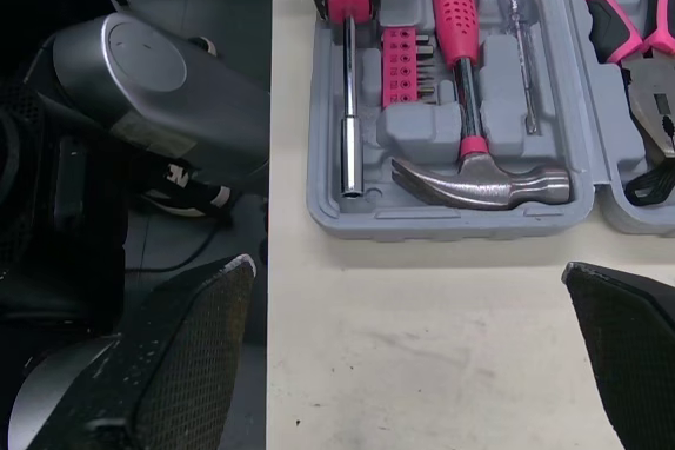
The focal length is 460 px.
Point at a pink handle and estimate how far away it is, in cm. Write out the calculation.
Location: (455, 13)
Endpoints: (435, 11), (475, 6)
Apparent size = sqrt((475 - 435)^2 + (11 - 6)^2) = 40 px
Real size ≈ 2.0 cm
Depth = focal length * real size / apparent size = 460 * 2.0 / 40 = 23.0 cm
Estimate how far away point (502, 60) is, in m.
0.216
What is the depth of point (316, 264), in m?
0.201
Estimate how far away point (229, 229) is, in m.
1.010
